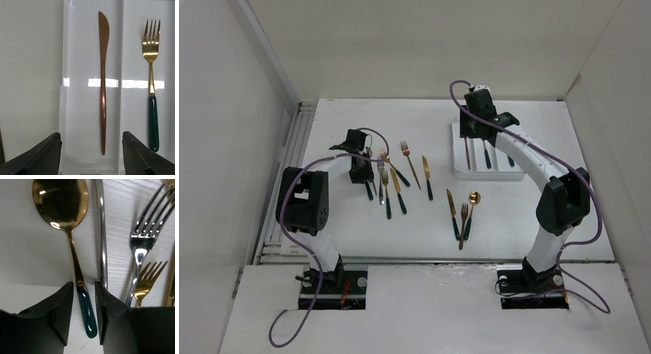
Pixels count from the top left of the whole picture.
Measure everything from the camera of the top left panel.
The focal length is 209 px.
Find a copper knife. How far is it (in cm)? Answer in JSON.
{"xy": [103, 82], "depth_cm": 30.9}
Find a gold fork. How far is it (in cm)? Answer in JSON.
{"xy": [153, 87], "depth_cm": 31.0}
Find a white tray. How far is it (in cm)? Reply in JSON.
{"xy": [87, 172], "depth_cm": 31.0}
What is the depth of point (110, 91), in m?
0.312
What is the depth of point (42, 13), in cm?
30.9
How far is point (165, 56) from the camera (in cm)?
31.1
